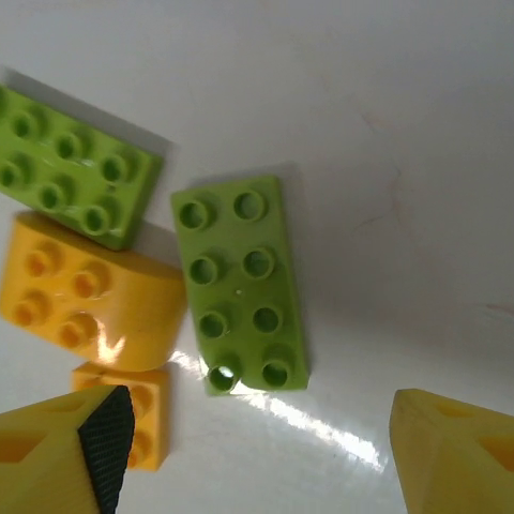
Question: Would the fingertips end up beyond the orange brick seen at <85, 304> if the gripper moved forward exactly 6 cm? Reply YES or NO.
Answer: YES

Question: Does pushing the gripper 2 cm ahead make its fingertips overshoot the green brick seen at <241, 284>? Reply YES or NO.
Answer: NO

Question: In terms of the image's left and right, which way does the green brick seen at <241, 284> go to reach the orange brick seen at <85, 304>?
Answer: left

